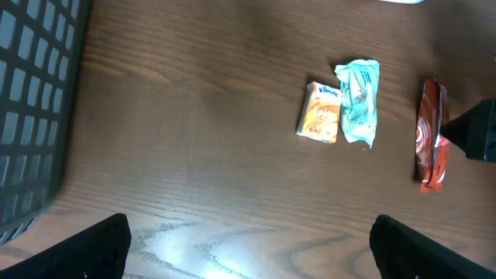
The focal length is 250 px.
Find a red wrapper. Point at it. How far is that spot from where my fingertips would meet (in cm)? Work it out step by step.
Where the fingertips would meet: pixel (247, 228), depth ~ 9.5 cm
Red wrapper: pixel (432, 143), depth ~ 37.0 cm
Ahead = object depth - fingertip depth = 37.0 - 9.5 = 27.5 cm
Right of the fingertips ~ 27.3 cm
Down from the fingertips ~ -2.8 cm
Distance = sqrt(ahead**2 + right**2 + down**2) = sqrt(27.5**2 + 27.3**2 + (-2.8)**2) = 38.9 cm
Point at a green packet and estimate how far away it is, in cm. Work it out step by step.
Position in the image: (357, 74)
Edge pixels: (357, 60), (357, 140)
Span in pixels = 140 - 60 = 80 px
Actual span ~ 11.0 cm
Depth = focal length * actual span / span in pixels = 250 * 11.0 / 80 = 34.4 cm
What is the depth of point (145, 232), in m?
0.325
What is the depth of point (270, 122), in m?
0.356
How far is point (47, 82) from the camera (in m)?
0.266
